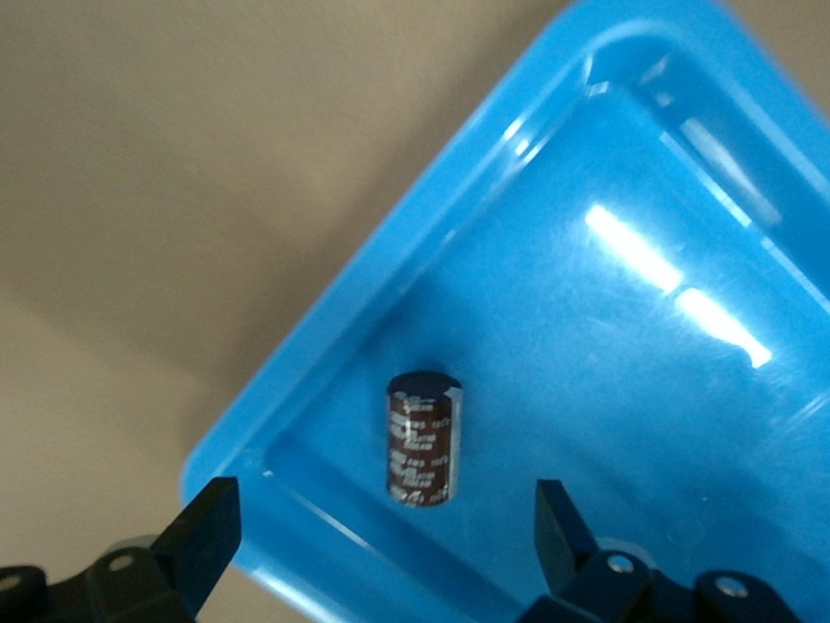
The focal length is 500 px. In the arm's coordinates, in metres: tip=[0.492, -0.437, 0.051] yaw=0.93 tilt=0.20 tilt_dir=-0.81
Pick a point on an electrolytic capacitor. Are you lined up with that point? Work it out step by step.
Electrolytic capacitor: pixel (424, 438)
Going straight down, the gripper lands at: (394, 462)
Gap right in the picture ≈ 0.012 m
Gap up in the picture ≈ 0.011 m
Picture right, in the arm's axes = (cos(yaw), sin(yaw)) = (cos(0.93), sin(0.93)) = (0.598, 0.802)
Picture up, in the arm's axes = (-sin(yaw), cos(yaw)) = (-0.802, 0.598)
Move = gap right * picture right + gap up * picture up = 0.012 * (0.598, 0.802) + 0.011 * (-0.802, 0.598) = (-0.002, 0.016) m
Target = tip + move = (0.492, -0.437) + (-0.002, 0.016) = (0.490, -0.421) m
Distance to move = sqrt((-0.002)^2 + 0.016^2) = 0.016 m
Lined up (within 0.02 m)? 0.016 < 0.02, so yes
